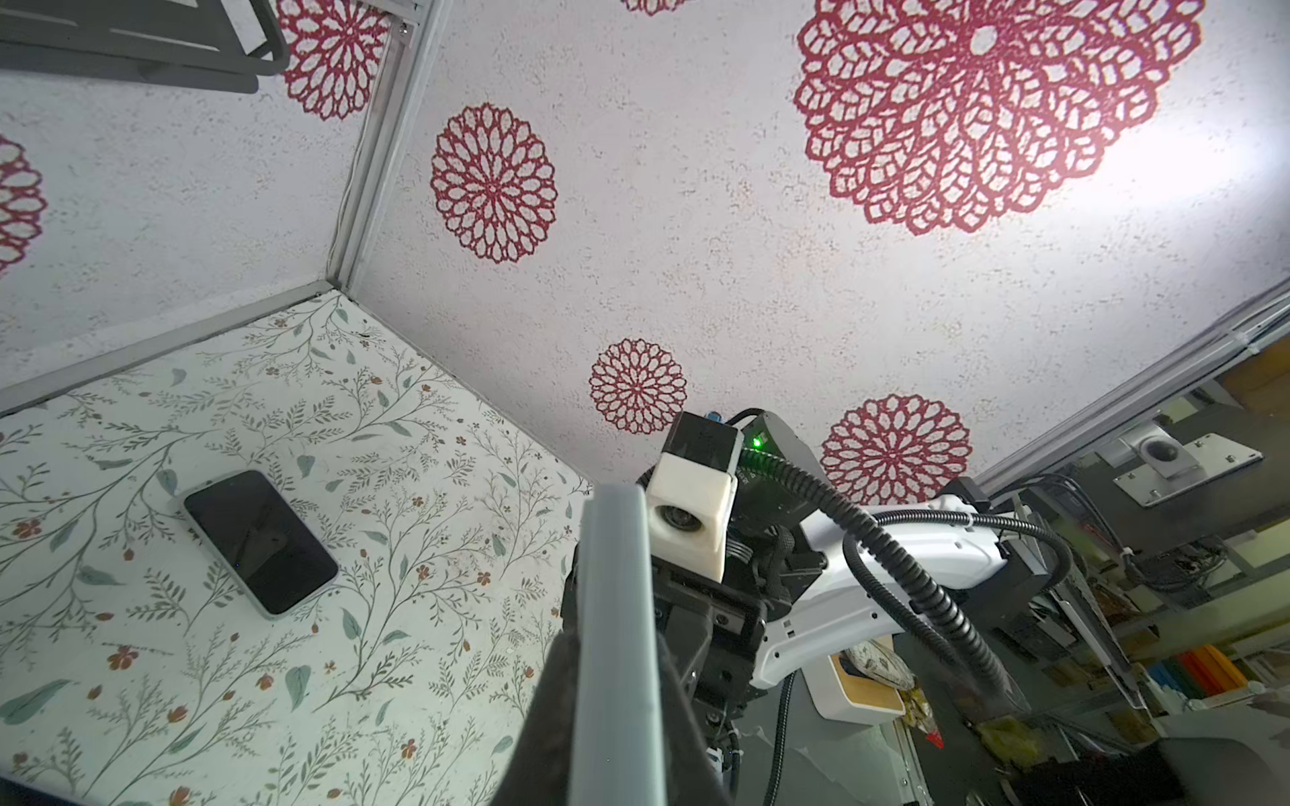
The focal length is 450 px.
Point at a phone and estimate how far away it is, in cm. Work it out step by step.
Position in the image: (244, 518)
Endpoints: (213, 482), (309, 597)
Span in pixels = sqrt((309 - 213)^2 + (597 - 482)^2) = 150 px
Real span: about 14.9 cm
Depth = focal length * real span / span in pixels = 450 * 14.9 / 150 = 44.7 cm
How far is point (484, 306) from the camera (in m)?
0.788
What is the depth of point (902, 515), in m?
0.382
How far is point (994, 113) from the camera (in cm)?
52.0
